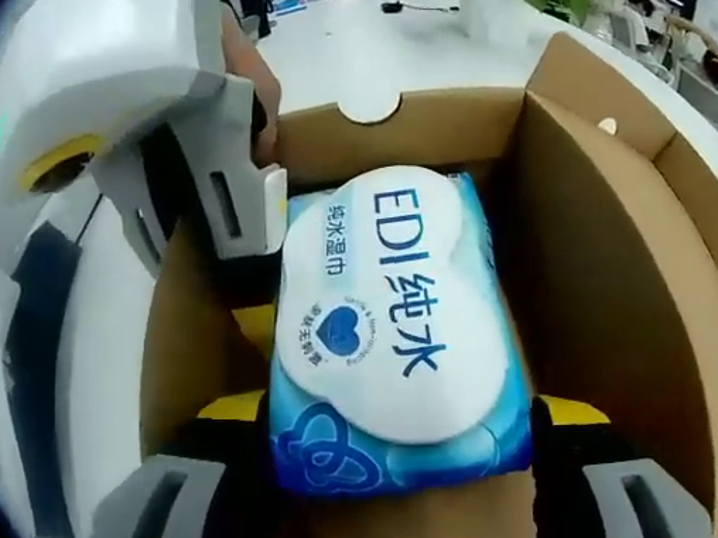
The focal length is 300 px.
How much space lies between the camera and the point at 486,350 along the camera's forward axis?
0.263ft

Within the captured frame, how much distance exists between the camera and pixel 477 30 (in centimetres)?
36.5

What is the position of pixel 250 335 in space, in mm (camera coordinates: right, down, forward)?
(-50, 30, 128)

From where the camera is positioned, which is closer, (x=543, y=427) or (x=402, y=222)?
(x=543, y=427)

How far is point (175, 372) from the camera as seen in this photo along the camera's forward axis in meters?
0.079

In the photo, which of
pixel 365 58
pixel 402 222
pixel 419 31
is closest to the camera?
pixel 402 222

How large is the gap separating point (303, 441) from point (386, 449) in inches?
1.06

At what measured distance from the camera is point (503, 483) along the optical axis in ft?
0.327

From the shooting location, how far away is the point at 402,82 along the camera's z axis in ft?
0.970

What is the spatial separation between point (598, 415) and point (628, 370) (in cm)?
2.0

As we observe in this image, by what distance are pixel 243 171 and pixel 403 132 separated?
0.074 metres

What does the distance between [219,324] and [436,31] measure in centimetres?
60.0

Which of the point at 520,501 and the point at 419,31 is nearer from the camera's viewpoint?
the point at 520,501

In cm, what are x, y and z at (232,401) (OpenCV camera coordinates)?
(-4.7, 4.8, 9.4)

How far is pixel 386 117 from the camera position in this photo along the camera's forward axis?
0.119 metres

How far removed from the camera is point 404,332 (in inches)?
3.44

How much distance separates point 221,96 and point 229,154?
0.79 inches

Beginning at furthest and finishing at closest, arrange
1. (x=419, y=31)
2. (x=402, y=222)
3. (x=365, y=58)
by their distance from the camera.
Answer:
(x=419, y=31)
(x=365, y=58)
(x=402, y=222)

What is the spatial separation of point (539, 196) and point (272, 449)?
149mm

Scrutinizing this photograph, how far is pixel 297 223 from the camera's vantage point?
4.78 inches

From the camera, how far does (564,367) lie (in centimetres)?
10.3

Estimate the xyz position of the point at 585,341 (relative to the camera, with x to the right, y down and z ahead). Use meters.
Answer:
(0.087, 0.029, 0.089)

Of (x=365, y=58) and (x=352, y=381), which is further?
(x=365, y=58)
